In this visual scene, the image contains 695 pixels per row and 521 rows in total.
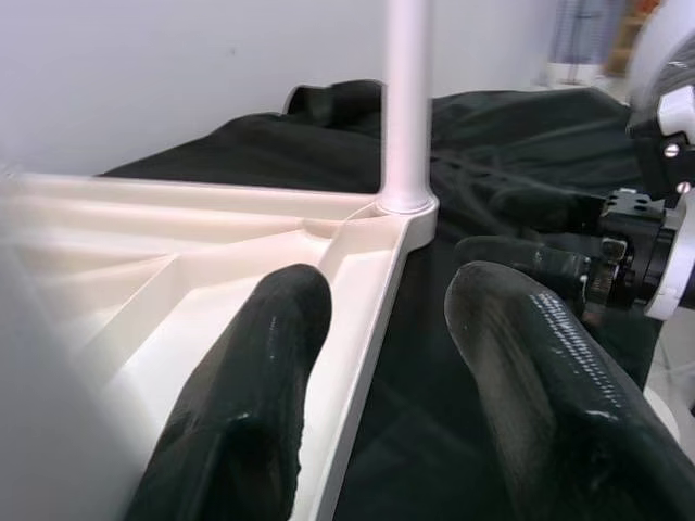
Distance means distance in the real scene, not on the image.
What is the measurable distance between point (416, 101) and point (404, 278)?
12.3 cm

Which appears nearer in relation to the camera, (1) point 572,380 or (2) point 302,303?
(1) point 572,380

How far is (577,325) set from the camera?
68mm

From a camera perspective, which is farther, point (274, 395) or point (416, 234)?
point (416, 234)

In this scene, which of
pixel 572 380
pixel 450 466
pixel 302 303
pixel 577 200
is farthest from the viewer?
pixel 577 200

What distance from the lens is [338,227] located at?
319 millimetres

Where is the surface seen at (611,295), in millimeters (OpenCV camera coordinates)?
(133, 21, 227)

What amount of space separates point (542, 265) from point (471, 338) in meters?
0.192

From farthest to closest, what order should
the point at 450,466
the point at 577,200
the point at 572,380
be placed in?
the point at 577,200
the point at 450,466
the point at 572,380

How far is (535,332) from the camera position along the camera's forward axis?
0.217ft

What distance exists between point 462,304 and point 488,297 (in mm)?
12

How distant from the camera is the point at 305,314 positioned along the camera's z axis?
3.14 inches

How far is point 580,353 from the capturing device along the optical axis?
62mm

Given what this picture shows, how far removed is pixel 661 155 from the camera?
0.703 feet

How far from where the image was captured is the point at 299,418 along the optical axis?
0.067 m

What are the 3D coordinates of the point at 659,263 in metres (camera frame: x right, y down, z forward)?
(0.149, 0.004, 0.216)

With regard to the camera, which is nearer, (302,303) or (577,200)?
(302,303)

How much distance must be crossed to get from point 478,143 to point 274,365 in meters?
0.580

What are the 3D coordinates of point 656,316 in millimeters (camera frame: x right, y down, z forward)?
(153, 31, 223)

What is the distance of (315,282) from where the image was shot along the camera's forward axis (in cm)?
9.2

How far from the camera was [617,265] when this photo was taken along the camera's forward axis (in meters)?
0.223

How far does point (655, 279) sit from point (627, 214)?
0.036 m

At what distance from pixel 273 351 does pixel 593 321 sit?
0.244 meters
